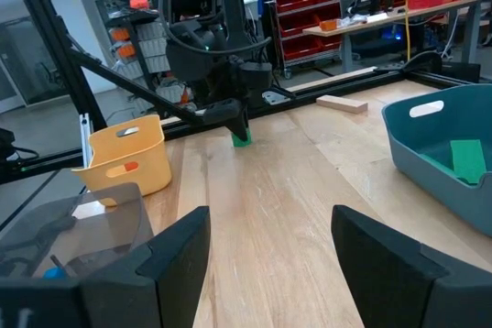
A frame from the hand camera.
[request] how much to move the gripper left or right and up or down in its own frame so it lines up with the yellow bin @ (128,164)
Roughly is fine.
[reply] The in-plane displacement from the gripper axis to the yellow bin @ (128,164) amounts to 18 cm left and 10 cm down.
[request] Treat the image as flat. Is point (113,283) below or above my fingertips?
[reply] Point (113,283) appears below the fingertips in the image.
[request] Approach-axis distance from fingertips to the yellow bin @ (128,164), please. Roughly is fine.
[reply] In the gripper's forward direction, the gap from the tips to the yellow bin @ (128,164) measures 32 cm.
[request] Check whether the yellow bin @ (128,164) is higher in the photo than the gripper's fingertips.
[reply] Yes.
